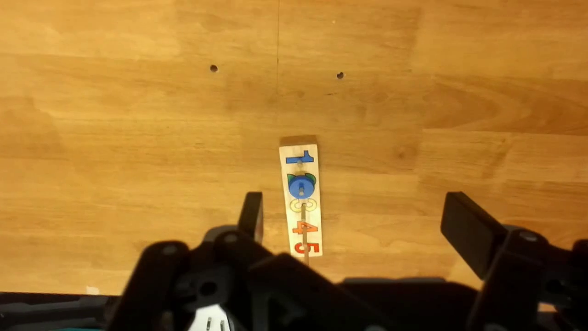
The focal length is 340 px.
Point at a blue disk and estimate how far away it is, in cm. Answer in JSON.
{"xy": [301, 186], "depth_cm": 49.4}
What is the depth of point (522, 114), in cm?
45.0
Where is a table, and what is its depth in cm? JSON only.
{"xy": [137, 137], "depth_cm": 47.9}
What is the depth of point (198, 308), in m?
0.112
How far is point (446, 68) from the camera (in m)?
0.422
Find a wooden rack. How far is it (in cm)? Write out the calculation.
Pixel: (296, 216)
Opposite edges: (285, 201), (320, 199)
Size in the image = √((320 - 285)² + (201 - 199)²) = 35 px
Real size ≈ 5.4 cm
Depth = focal length · real size / size in the image = 340 · 5.4 / 35 = 52.5 cm
